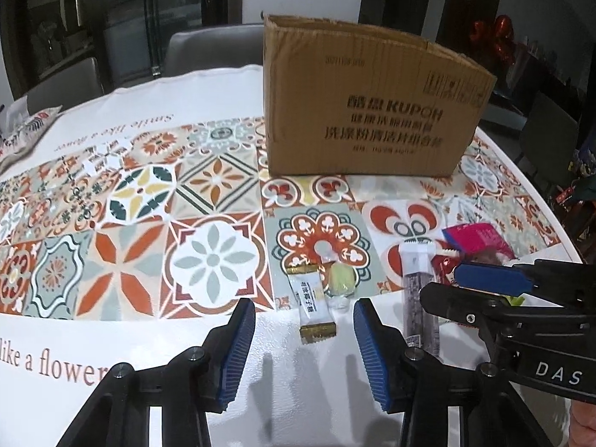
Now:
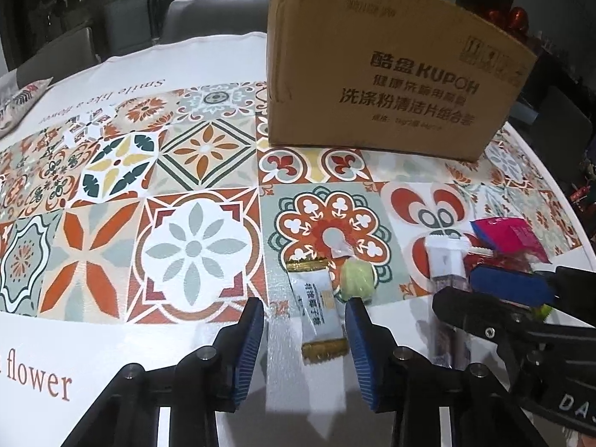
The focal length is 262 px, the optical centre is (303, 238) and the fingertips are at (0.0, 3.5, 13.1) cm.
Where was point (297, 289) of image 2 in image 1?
[295, 287]
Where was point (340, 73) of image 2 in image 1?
[323, 115]
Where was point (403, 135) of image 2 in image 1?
[381, 161]
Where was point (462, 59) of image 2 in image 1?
[425, 92]
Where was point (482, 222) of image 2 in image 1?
[452, 229]
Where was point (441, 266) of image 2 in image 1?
[411, 265]
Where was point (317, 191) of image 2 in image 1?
[309, 212]
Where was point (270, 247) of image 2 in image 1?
[273, 257]
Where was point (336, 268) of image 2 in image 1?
[325, 271]
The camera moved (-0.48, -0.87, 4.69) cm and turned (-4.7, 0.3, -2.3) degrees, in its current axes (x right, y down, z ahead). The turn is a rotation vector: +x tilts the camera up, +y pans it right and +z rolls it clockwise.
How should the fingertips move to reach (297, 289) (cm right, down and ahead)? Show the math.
Same point in image 1: (295, 287)
Lens distortion: small
Corrected for the turn = (295, 287) rotated by (4.7, -0.3, 2.3) degrees = (292, 265)
Shift in y = 265 - 289 = -24 px
Pixels from centre = 265 - 238 = 27 px
Depth = (focal length * move down - pixels from centre * move ahead) / shift = (262 * (-0.87) - 27 * 4.69) / (-24) = (-227.94 - 126.63) / (-24) = -354.57 / (-24) = 14.8 cm
Right of the camera = (x - centre x) * depth / focal length = (297 - 303) * 14.8 / 262 = -0.3 cm
Down from the camera = (y - centre y) * depth / focal length = (289 - 238) * 14.8 / 262 = 2.9 cm
Offset = (right, down, depth) - fingertips = (-0.3, 2.9, 14.8) - (0.0, 3.5, 13.1) = (-0.3, -0.6, 1.7) cm
Between the fingers? no
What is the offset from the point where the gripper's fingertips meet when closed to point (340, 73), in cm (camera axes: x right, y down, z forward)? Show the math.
Same point in image 1: (323, 115)
Lens distortion: too large to triangulate
Estimated depth ~ 15.6 cm
Right of the camera ~ 2.6 cm
Down from the camera ~ -11.6 cm
Offset = (right, down, depth) - fingertips = (2.6, -11.6, 15.6) - (0.0, 3.5, 13.1) = (2.6, -15.1, 2.5) cm
Between the fingers? no
